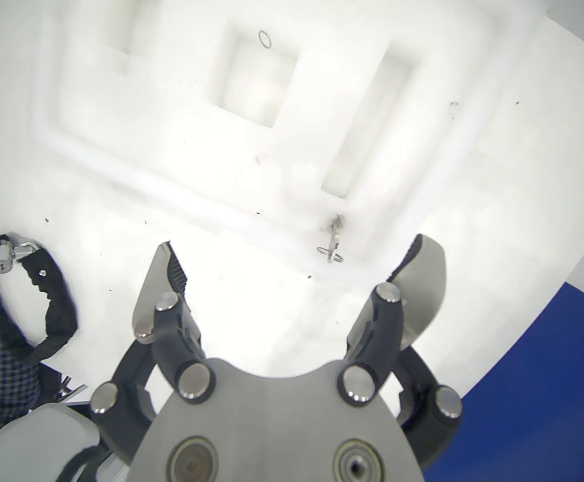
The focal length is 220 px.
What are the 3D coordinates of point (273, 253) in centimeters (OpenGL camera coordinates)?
(-1.2, -2.3, -21.9)

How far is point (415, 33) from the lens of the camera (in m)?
0.122

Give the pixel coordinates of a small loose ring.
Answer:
(263, 39)

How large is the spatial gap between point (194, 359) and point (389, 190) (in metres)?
0.153

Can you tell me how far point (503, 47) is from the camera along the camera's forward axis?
114 mm

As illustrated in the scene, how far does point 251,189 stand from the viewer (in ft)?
0.543

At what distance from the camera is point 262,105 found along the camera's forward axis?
0.493 ft

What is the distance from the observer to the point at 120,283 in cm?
25.4

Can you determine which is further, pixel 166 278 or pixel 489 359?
pixel 489 359

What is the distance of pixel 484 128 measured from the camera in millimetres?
160

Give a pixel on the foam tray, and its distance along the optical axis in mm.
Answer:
[137, 159], 164 mm

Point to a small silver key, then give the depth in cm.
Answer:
(336, 239), 16.6 cm

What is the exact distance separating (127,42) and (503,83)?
257mm

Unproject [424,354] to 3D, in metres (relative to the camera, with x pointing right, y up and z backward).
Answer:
(0.159, -0.142, -0.237)

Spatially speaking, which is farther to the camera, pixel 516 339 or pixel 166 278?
pixel 516 339

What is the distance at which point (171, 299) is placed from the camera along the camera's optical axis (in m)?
0.087

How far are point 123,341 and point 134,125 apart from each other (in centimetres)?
28.3

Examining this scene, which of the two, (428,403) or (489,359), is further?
(489,359)

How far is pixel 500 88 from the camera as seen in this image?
0.411 ft

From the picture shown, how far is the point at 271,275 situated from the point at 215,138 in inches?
5.42
